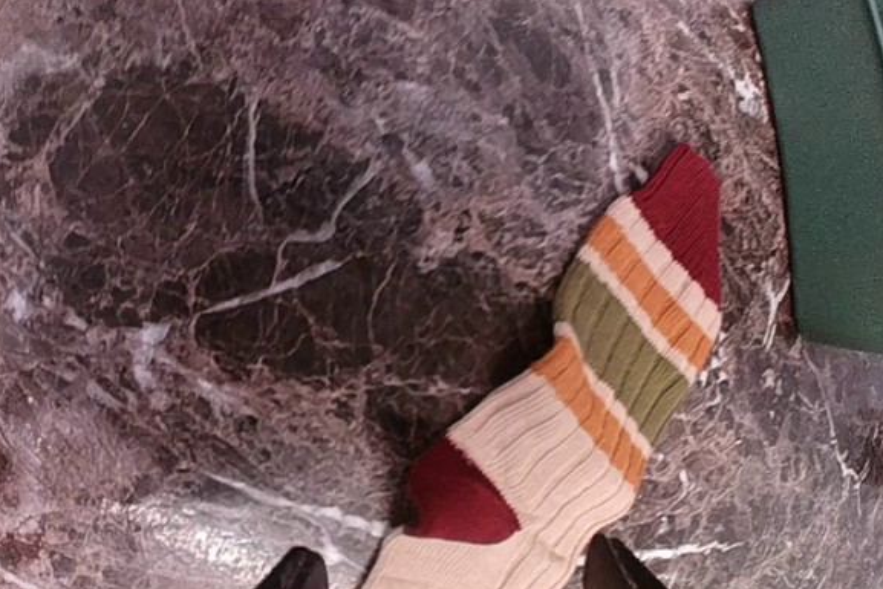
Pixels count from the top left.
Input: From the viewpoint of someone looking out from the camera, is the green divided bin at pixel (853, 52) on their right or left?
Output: right
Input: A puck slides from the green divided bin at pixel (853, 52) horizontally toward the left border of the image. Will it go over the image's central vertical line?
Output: yes
